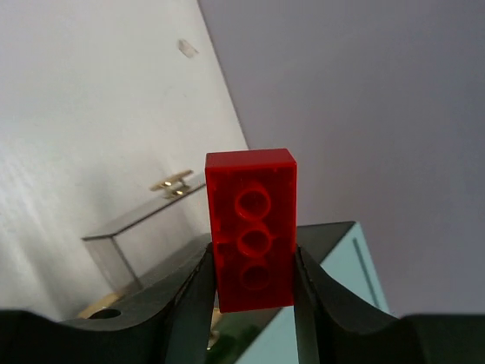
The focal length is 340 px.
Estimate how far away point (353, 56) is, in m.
0.396
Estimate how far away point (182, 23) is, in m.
0.468
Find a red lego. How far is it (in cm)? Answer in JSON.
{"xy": [250, 182], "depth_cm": 11.7}
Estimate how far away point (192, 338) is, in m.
0.096
